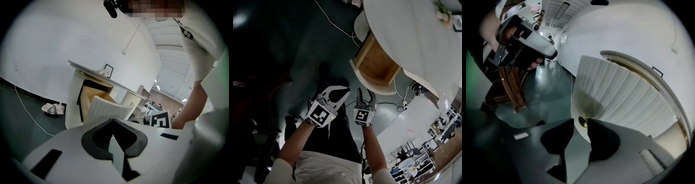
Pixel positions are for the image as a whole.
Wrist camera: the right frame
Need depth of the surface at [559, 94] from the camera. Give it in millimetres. It's 972 millimetres away.
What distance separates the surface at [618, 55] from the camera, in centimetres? It's about 16.4 centimetres away.
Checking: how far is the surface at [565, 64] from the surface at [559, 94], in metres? It's about 1.516 metres.
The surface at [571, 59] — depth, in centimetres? About 155.8 centimetres.
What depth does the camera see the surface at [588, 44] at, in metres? Close to 0.957 metres.
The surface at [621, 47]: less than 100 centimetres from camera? Yep.
